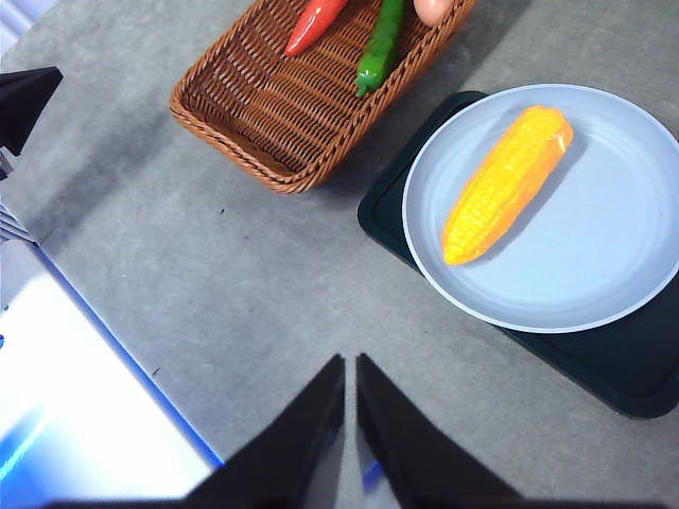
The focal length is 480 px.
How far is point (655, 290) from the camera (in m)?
0.305
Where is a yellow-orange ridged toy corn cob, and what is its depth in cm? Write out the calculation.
Position in the image: (507, 183)
Opposite edges: (445, 262), (559, 111)
Span in the image = √((559 − 445)² + (262 − 111)²) = 189 px
Actual span ≈ 13.5 cm
Distance from the camera = focal length × actual span ÷ span in the image = 480 × 13.5 ÷ 189 = 34.3 cm
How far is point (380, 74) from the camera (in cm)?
41.9
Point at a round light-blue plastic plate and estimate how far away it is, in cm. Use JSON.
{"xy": [605, 265], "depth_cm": 33.6}
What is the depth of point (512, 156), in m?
0.341
